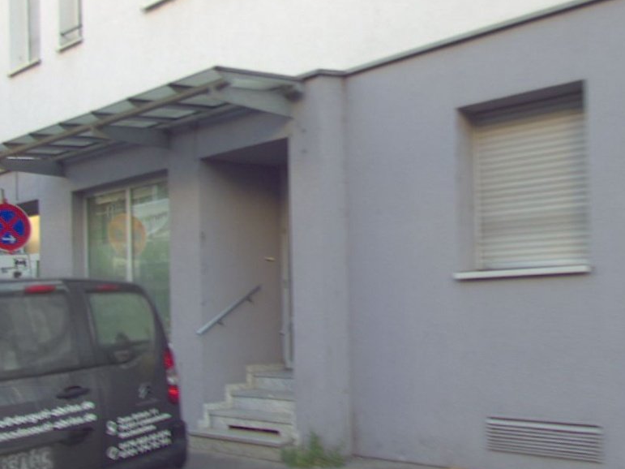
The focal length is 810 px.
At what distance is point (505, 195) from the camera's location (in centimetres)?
661

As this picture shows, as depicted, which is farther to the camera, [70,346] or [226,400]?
[226,400]

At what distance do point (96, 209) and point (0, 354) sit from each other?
593 centimetres

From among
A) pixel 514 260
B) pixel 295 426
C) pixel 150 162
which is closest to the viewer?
pixel 514 260

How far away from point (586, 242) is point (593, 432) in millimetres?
1405

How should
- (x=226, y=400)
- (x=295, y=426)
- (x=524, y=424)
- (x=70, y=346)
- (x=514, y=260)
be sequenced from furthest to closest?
(x=226, y=400), (x=295, y=426), (x=514, y=260), (x=524, y=424), (x=70, y=346)

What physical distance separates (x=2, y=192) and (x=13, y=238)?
1.86 meters

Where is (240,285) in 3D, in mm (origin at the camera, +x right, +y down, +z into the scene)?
(-769, 540, 8775)

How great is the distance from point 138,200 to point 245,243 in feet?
5.81

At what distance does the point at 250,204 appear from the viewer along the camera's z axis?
8933 mm

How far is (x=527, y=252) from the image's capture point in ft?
21.1

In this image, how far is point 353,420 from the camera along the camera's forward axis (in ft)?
23.8

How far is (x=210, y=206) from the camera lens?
28.5 ft

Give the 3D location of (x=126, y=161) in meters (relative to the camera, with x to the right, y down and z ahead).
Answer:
(-2.14, -0.80, 9.71)

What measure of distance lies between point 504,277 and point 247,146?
2.96 m

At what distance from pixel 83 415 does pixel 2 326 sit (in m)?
0.75

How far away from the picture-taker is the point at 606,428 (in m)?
5.49

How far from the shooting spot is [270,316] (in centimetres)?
894

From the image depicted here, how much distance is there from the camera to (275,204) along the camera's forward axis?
909 centimetres

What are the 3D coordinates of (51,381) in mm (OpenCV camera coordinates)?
(-1647, 912, 5206)

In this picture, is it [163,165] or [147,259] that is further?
[147,259]

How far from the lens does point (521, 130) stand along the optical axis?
6556 mm

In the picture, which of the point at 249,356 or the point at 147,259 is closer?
the point at 249,356
